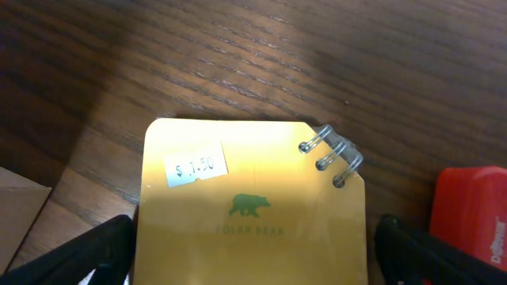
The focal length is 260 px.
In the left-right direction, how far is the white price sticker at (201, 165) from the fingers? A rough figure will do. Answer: Left 2 cm.
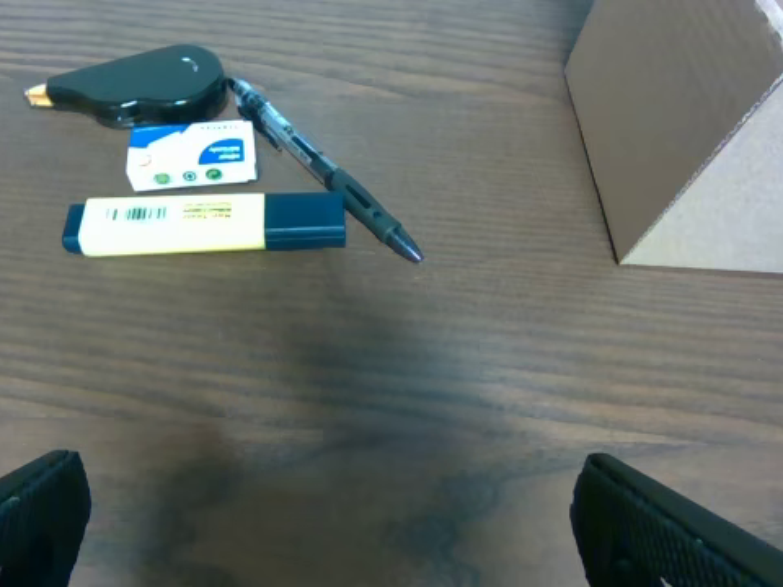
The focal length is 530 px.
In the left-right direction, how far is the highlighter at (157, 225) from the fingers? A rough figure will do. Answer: Left 7 cm.
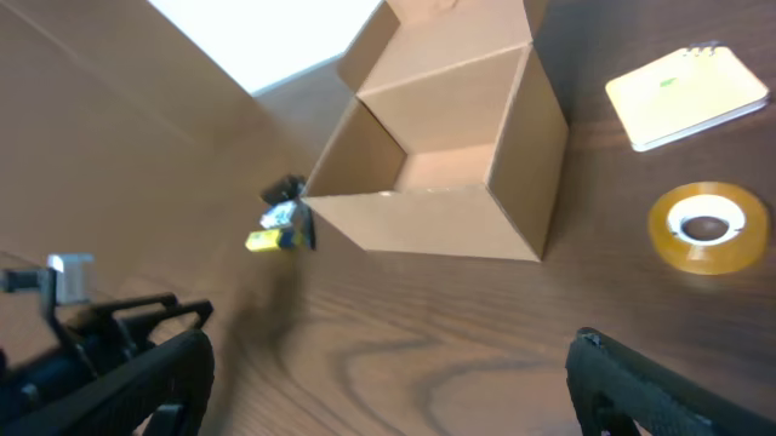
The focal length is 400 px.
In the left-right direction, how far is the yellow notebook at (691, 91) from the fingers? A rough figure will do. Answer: Right 23 cm.
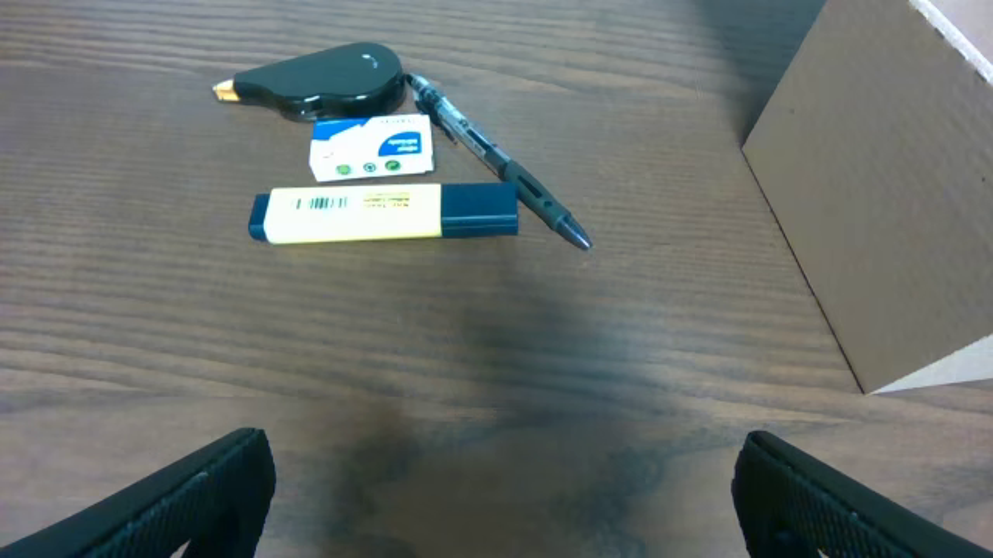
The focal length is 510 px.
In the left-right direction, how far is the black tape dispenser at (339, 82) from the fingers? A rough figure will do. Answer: Left 8 cm.
